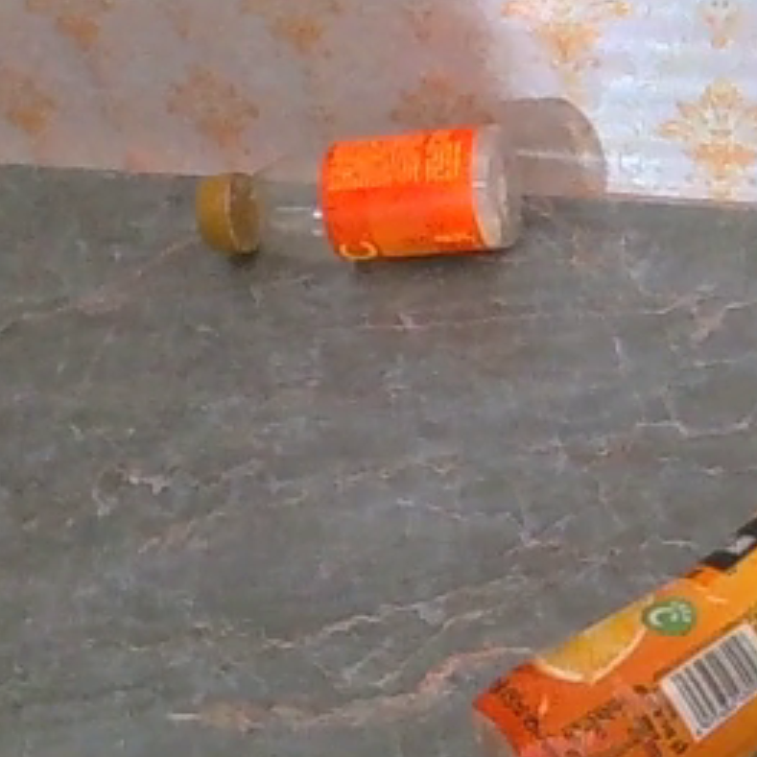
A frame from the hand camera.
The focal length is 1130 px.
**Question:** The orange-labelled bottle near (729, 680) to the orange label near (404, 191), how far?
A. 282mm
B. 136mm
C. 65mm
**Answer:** A

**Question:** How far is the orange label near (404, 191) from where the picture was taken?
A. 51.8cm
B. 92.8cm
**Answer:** A

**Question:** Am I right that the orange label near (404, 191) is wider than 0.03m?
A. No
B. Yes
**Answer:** B

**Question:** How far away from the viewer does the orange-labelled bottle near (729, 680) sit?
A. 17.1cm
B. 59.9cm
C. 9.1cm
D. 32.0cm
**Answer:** D

